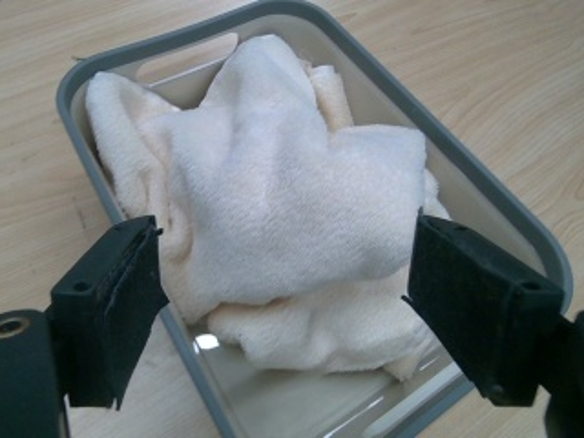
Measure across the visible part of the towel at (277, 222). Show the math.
Physical size: about 21.5 cm
Opposite edges: (238, 47), (310, 367)
Size in pixels = sqrt((310 - 238)^2 + (367 - 47)^2) = 328 px
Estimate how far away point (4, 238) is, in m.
0.284
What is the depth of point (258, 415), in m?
0.238
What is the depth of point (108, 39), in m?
0.386
